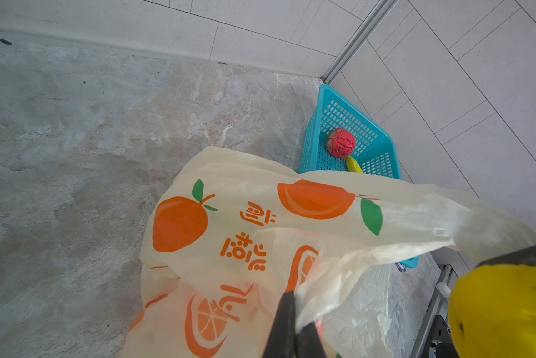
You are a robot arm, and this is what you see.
Operator: Across, is the bumpy red ball bigger than 4 cm? (Y/N)
Robot: Y
Operator: What depth does the camera see the teal basket at? Tell me briefly.
Robot: Approximately 56.7 cm.
